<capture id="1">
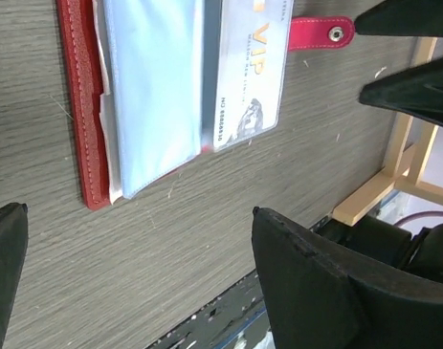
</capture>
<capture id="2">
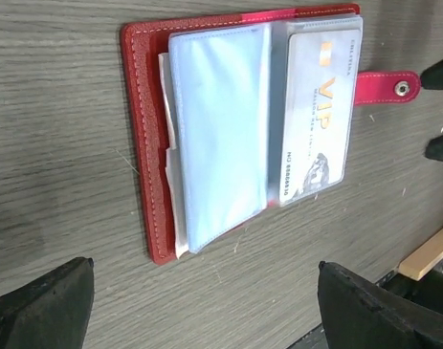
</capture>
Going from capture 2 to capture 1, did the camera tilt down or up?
down
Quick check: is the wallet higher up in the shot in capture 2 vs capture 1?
no
